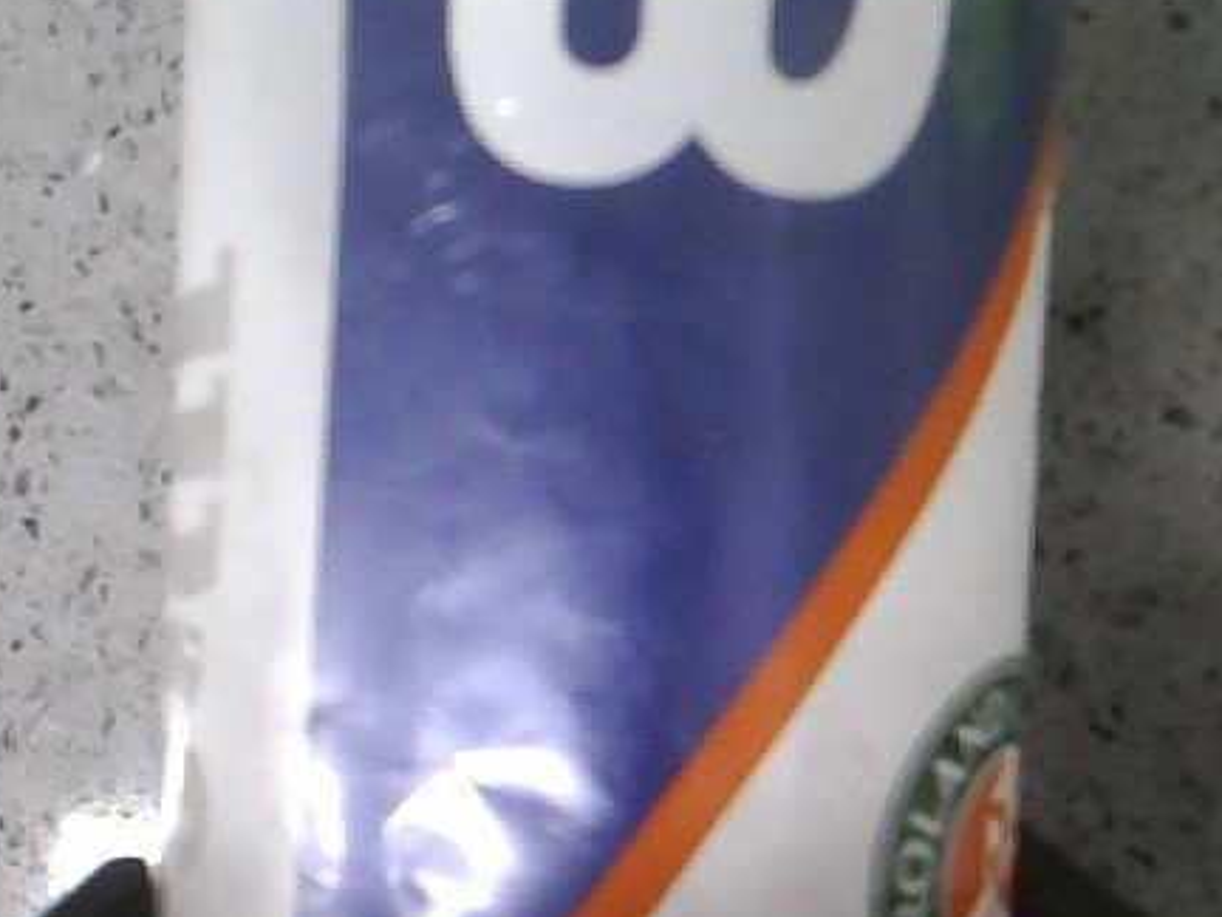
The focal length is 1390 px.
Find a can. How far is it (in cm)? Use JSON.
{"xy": [618, 239], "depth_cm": 9.0}
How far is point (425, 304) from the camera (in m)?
0.093
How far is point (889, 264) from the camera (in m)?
0.092
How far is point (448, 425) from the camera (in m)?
0.093
